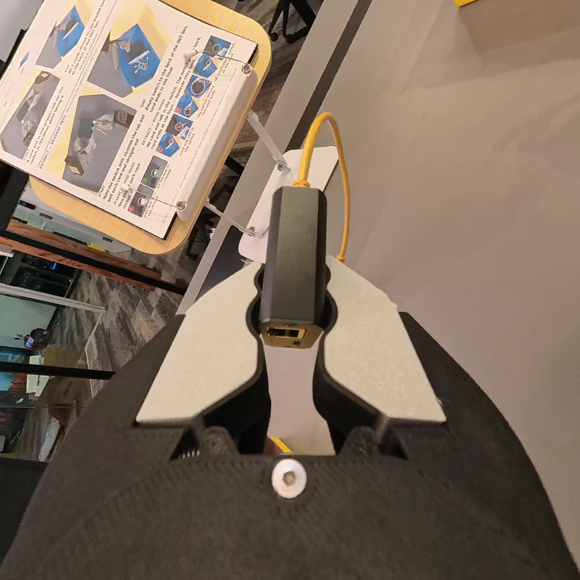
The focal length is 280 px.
Q: Find the depth of the boxy matte-black switch near 293,255. [cm]
A: 9.3 centimeters.
Q: Looking at this photo, is the spot at pixel 547,479 or the spot at pixel 489,347 farther from where the picture was taken?
A: The spot at pixel 489,347.
Q: From the viewpoint of this shot, is the spot at pixel 478,160 under 50 centimeters away? True or false?
A: True.
Q: Please tell me whether the spot at pixel 222,379 or the spot at pixel 135,137 is farther from the camera.
A: The spot at pixel 135,137.
Q: Tell me the distance from the viewpoint to the spot at pixel 227,284. [cm]
A: 10.7 centimeters.
Q: What's the camera depth reading for the spot at pixel 127,11? [cm]
A: 36.7 centimeters.
Q: The spot at pixel 227,284 to the boxy matte-black switch near 293,255, how far? [cm]
A: 3.0 centimeters.
